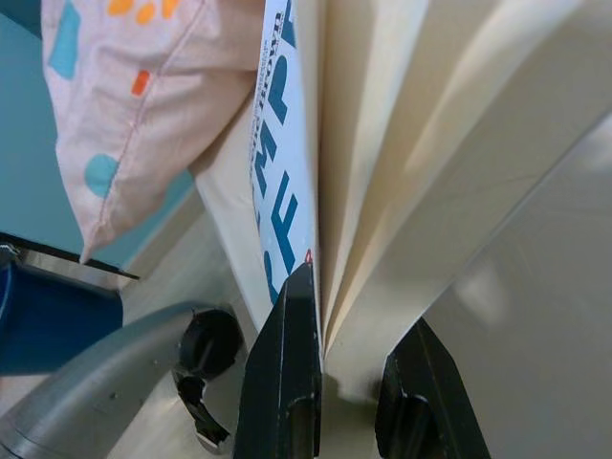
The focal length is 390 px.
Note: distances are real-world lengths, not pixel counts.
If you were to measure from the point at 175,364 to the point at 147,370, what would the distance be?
39 millimetres

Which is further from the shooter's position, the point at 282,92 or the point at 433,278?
the point at 282,92

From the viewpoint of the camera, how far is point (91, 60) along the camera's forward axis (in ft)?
0.845

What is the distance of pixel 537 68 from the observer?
61 millimetres

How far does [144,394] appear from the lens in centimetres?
43.3

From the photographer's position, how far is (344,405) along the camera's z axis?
0.242 feet

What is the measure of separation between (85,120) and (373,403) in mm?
274

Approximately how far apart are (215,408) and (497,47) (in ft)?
1.803

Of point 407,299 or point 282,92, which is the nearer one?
point 407,299

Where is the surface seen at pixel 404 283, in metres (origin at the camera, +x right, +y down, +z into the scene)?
(0.017, 0.010, 0.065)

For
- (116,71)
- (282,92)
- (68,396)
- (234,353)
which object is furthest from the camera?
(234,353)

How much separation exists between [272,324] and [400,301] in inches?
0.93

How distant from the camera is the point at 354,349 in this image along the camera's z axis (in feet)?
0.227

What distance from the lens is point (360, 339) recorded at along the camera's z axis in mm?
69

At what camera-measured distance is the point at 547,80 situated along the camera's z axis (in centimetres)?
6.1

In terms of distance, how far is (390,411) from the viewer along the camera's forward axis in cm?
6.8

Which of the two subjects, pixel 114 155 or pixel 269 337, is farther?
pixel 114 155

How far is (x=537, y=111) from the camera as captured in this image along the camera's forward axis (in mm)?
62

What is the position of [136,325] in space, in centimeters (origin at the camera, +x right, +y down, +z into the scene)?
(-19.3, 11.5, 44.5)

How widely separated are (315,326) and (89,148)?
26.5 cm

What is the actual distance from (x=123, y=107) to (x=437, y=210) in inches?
10.19

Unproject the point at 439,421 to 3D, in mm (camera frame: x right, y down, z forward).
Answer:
(21, 31, 62)

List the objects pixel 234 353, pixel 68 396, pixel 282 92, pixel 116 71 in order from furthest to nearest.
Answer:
pixel 234 353 > pixel 68 396 > pixel 116 71 > pixel 282 92
